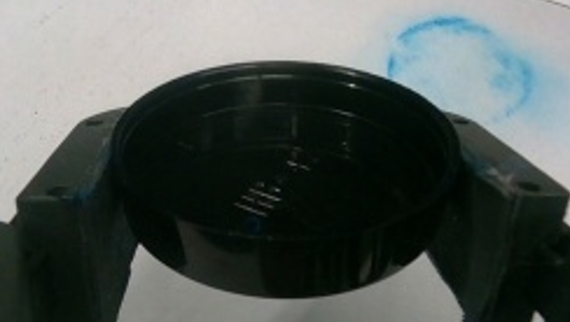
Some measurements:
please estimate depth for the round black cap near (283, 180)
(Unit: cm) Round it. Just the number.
10

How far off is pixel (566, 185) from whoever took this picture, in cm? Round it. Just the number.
15

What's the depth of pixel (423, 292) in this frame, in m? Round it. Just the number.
0.13

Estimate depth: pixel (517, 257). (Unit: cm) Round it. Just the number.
8

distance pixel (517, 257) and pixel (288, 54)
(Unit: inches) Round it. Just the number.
5

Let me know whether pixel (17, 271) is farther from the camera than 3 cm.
yes

